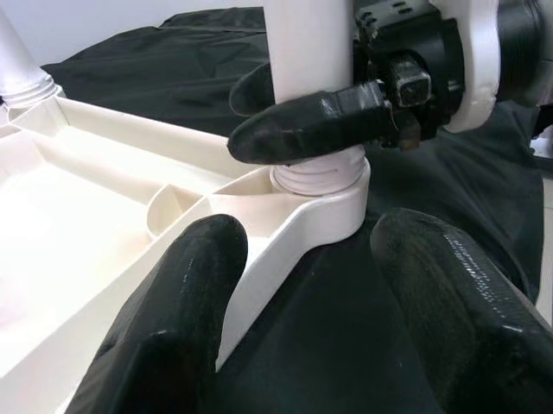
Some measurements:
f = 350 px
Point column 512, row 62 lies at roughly 5.2 inches from the camera.
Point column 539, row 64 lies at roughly 5.2 inches from the camera.
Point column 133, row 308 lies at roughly 2.4 inches from the camera.
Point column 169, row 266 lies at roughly 2.7 inches from the camera.
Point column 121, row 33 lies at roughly 21.2 inches from the camera.
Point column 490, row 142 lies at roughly 9.4 inches from the camera.
